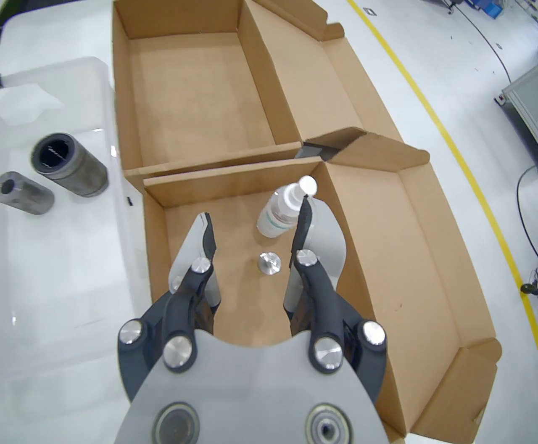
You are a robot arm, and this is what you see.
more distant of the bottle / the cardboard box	cardboard box
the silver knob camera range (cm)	22
